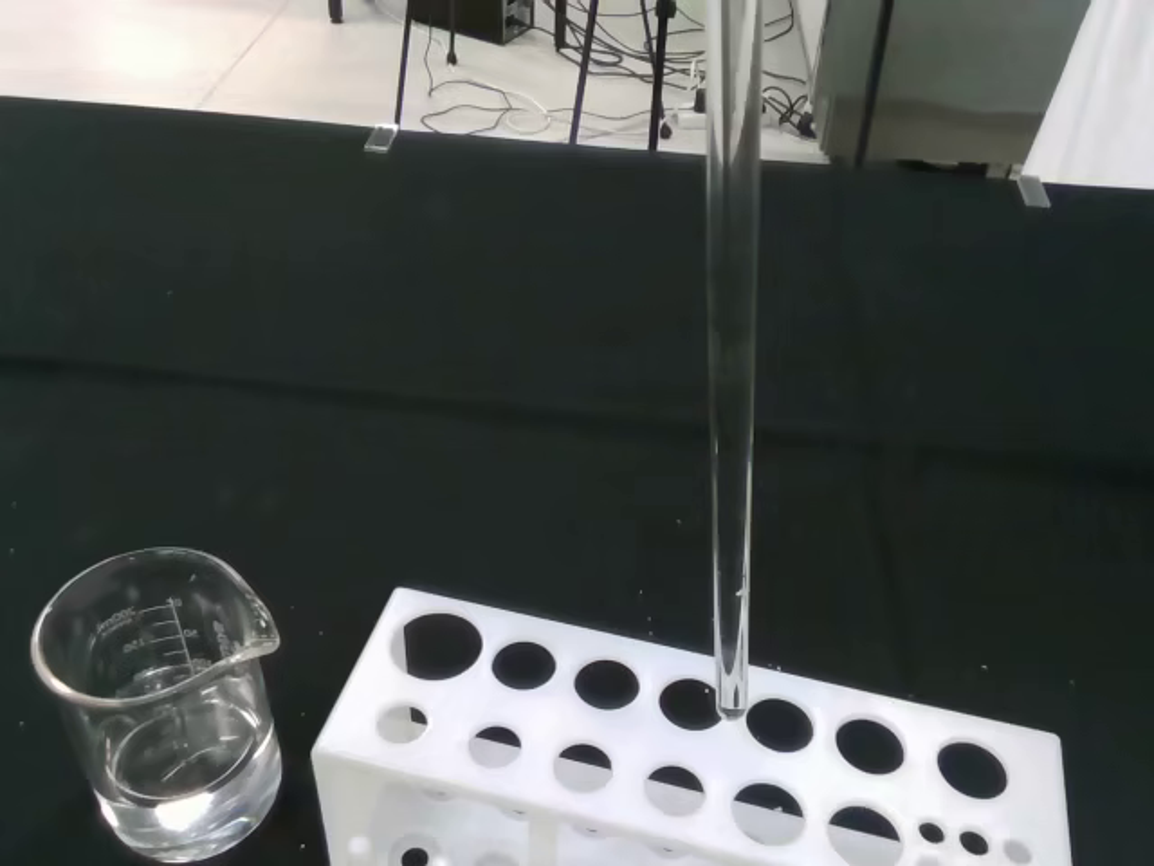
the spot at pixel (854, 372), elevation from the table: 0 millimeters
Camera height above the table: 386 millimeters
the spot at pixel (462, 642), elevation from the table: 77 millimeters
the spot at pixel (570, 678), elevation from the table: 91 millimeters
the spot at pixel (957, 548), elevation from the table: 0 millimeters
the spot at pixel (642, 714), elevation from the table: 95 millimeters
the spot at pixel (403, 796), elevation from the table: 62 millimeters
